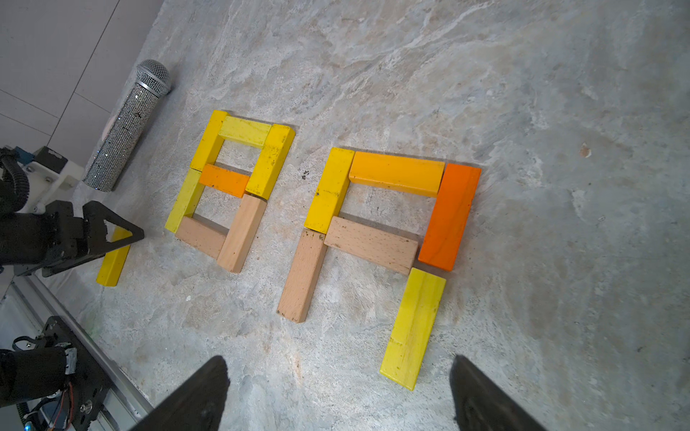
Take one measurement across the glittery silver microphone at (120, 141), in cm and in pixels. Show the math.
Physical size ≈ 23.9 cm
Endpoints: (97, 189), (161, 63)
Apparent size = √((161 - 97)² + (189 - 63)²) = 141 px
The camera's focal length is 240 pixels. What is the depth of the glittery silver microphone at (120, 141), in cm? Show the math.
Depth = focal length × physical size / apparent size = 240 × 23.9 / 141 = 40.7 cm
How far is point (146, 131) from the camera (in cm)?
46.0
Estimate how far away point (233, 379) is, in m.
0.274
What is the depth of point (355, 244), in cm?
24.3
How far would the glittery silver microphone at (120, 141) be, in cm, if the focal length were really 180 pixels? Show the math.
Depth = focal length × physical size / apparent size = 180 × 23.9 / 141 = 30.5 cm
